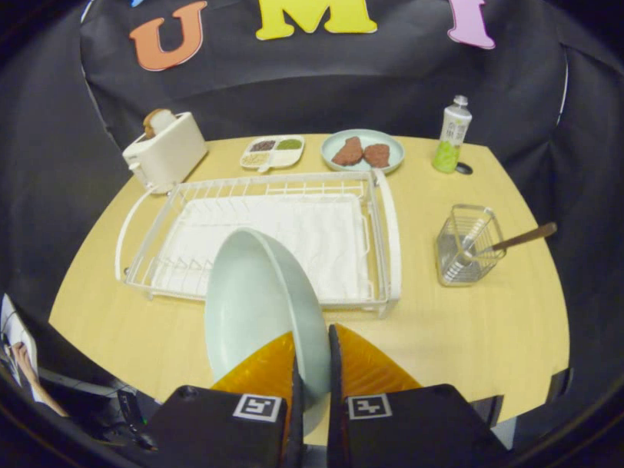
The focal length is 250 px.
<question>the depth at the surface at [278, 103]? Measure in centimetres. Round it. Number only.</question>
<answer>64</answer>
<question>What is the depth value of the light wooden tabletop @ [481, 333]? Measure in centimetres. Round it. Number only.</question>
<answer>28</answer>
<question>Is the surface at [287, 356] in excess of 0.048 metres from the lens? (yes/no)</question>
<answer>Yes</answer>
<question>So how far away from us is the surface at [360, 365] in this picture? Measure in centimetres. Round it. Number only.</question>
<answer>10</answer>
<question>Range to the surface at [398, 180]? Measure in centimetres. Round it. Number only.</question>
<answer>51</answer>
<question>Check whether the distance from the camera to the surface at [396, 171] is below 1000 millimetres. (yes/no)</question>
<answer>Yes</answer>
